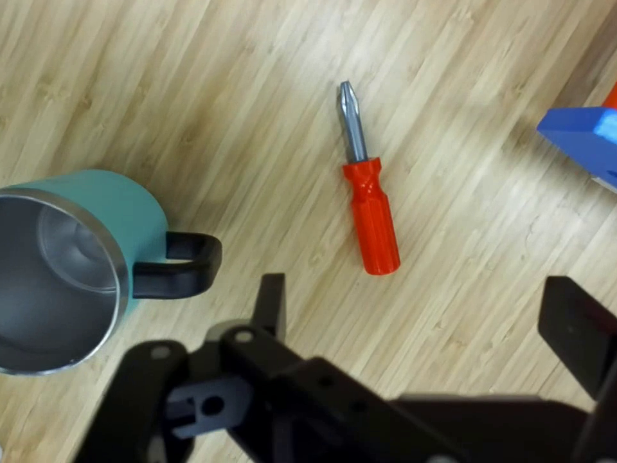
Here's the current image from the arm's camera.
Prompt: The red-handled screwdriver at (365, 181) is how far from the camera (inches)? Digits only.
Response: 12.0

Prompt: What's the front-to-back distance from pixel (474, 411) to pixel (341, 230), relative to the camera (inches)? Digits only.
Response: 9.5

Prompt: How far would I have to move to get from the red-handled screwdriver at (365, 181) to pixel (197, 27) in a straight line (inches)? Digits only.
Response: 5.6

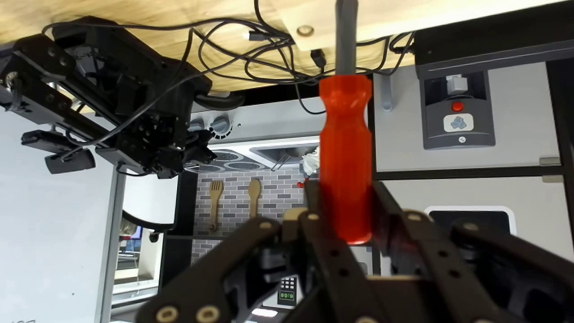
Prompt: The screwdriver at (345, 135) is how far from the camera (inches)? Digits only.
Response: 6.1

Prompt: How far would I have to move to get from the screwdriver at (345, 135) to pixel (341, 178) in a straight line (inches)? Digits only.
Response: 0.8

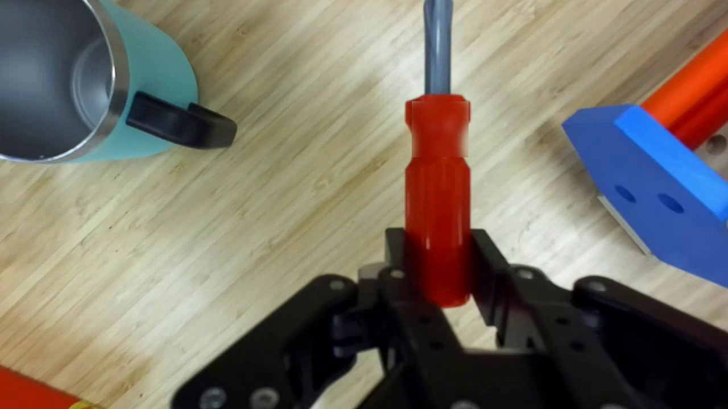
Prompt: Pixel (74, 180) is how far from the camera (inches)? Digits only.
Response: 11.8

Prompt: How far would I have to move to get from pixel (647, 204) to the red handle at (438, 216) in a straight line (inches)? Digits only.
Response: 7.2

